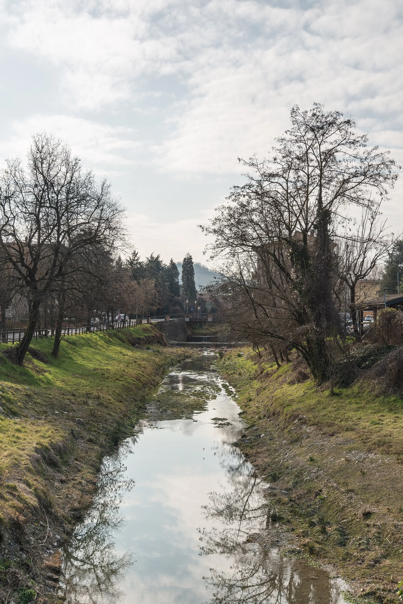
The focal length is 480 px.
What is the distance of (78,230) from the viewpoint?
2648cm

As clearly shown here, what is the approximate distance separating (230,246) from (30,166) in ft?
39.1

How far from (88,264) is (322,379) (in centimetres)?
1335

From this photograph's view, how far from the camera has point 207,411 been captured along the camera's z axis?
1079 inches

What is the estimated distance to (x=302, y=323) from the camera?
2198 cm

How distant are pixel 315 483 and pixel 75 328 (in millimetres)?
36234

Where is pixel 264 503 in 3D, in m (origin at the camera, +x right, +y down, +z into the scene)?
(1.78, 5.74, 13.73)

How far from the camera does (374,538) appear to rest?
391 inches

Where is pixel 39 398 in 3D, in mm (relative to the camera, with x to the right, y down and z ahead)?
(-6888, 4105, 20438)

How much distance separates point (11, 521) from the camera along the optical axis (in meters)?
9.86

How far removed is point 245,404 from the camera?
28.4 metres

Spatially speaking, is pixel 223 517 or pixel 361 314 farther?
pixel 361 314

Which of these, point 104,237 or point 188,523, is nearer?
point 188,523

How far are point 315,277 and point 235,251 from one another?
12.5 feet

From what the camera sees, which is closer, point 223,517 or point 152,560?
point 152,560

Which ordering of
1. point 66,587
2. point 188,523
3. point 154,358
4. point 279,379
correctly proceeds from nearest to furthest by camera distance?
point 66,587, point 188,523, point 279,379, point 154,358

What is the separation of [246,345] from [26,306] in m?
30.8

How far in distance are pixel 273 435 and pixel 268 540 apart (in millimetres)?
8312

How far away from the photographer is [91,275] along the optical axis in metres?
25.4

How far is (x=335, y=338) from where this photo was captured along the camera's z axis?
21.5 meters

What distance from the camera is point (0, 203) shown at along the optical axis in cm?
2472

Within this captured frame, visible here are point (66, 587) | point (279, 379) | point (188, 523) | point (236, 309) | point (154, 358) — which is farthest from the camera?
point (154, 358)

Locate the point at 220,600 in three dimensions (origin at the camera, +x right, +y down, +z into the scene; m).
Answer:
(0.37, 5.78, 9.32)
